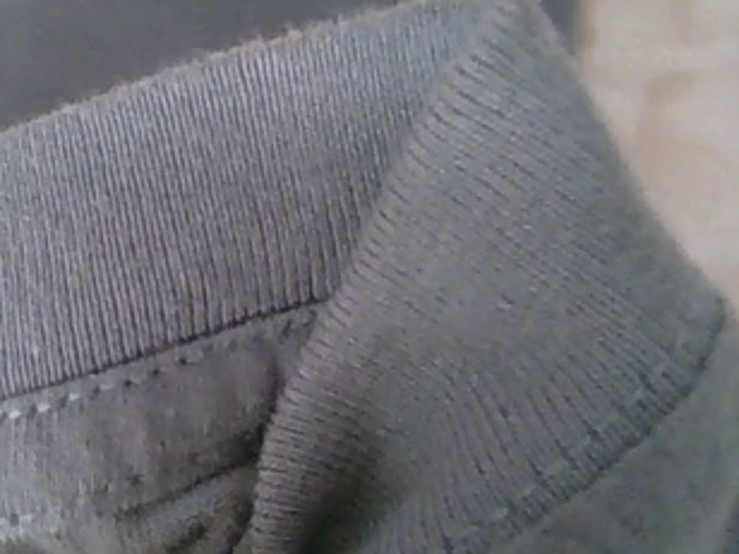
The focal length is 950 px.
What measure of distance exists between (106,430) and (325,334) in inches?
0.76

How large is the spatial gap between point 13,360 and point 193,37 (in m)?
0.14

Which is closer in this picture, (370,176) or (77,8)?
(370,176)

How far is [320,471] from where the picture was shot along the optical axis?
71 mm

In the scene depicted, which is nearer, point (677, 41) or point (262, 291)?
point (262, 291)

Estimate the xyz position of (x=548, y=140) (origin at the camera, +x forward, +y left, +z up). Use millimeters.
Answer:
(71, -13, 10)

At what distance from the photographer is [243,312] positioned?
74 millimetres

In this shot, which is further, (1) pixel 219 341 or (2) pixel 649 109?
(2) pixel 649 109

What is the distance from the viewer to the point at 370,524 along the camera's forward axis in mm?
70

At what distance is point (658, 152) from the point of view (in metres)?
0.17

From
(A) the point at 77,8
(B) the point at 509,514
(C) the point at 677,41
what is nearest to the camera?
(B) the point at 509,514

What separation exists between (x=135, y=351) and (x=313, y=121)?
0.075ft

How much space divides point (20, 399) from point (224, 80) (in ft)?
0.10

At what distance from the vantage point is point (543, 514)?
64 mm

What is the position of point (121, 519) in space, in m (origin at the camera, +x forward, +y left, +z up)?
(0.075, 0.020, -0.020)

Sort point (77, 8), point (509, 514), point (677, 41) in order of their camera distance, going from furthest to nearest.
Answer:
point (77, 8) > point (677, 41) > point (509, 514)

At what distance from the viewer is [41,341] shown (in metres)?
0.07

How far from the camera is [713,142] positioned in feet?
0.57

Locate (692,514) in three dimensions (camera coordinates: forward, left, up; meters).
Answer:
(0.069, -0.022, -0.017)

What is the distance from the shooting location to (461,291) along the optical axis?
0.230 ft

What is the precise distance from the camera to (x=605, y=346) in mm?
68

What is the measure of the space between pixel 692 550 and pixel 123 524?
0.04 m
